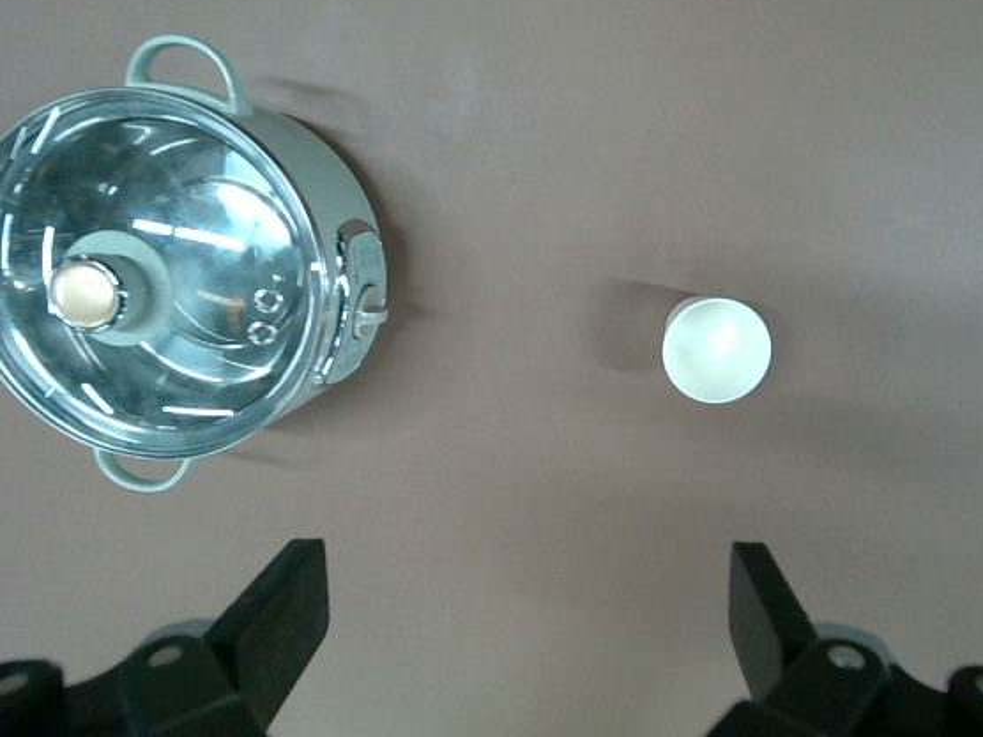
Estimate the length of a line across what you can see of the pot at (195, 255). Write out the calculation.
Real size ≈ 23.7 cm
Edge pixels: (66, 98), (268, 422)
Size in the image = √((268 - 66)² + (422 - 98)²) = 382 px
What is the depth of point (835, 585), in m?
0.613
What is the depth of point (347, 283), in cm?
46.0
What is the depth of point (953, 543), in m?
0.602
